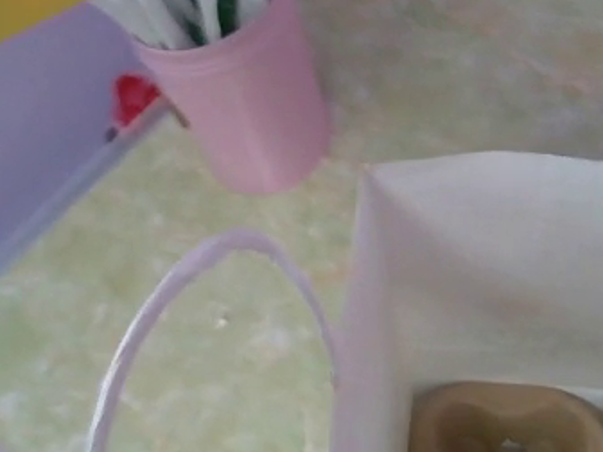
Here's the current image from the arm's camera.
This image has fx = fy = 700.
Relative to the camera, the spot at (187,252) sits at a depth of 21.5 inches.
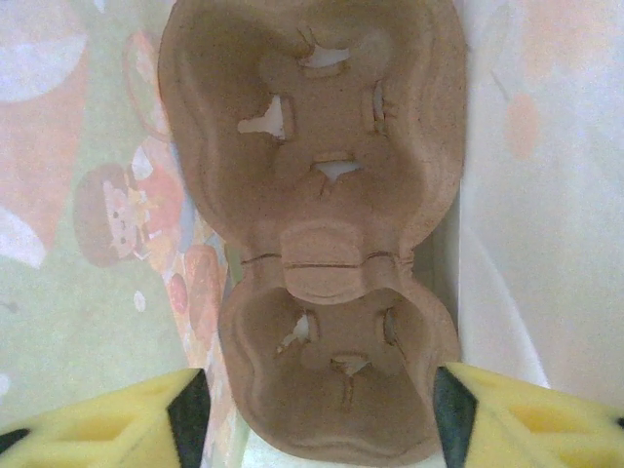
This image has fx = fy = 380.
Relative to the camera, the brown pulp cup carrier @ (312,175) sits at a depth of 6.7 inches.
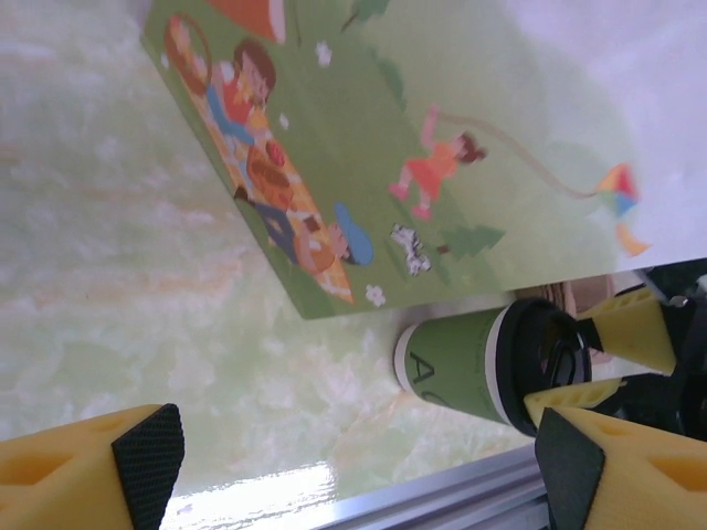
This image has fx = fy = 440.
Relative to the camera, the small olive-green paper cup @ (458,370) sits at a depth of 11.0 inches.
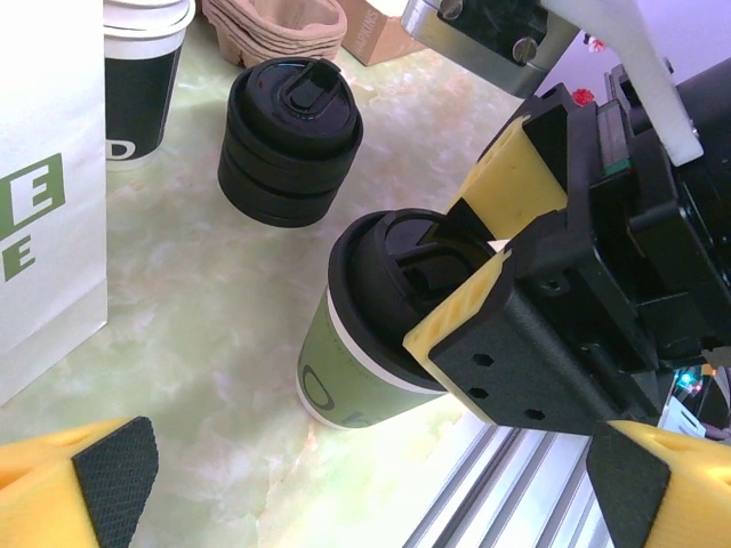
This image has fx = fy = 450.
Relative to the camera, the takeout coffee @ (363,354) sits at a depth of 7.0 inches.
